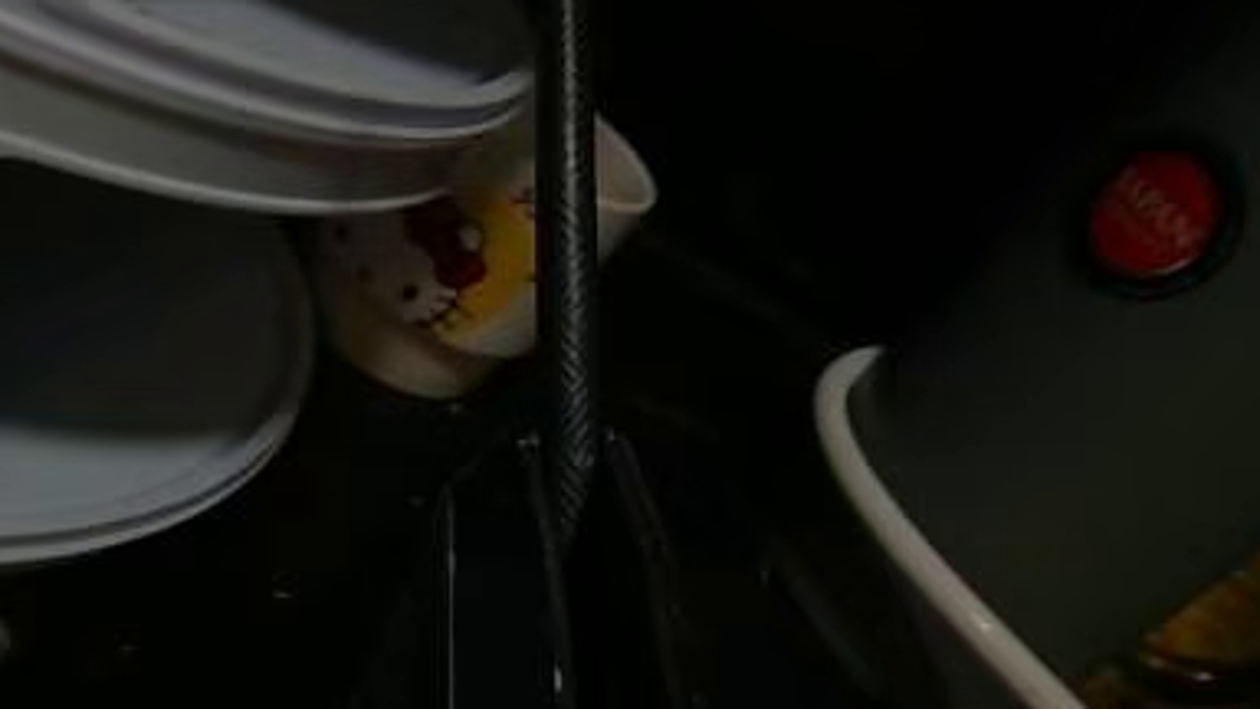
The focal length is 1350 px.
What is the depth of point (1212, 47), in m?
0.364
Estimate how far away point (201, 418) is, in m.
0.279
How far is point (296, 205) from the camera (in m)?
0.202
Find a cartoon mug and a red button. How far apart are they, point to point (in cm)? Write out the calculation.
Cartoon mug: pixel (431, 283), depth ≈ 35.5 cm
Red button: pixel (1159, 208), depth ≈ 36.1 cm
Difference in the image plane ≈ 19.7 cm
Depth difference = 36.1 - 35.5 = 0.6 cm
Distance = sqrt(difference in the image plane^2 + depth difference^2) = sqrt(19.7^2 + 0.6^2) = 19.7 cm
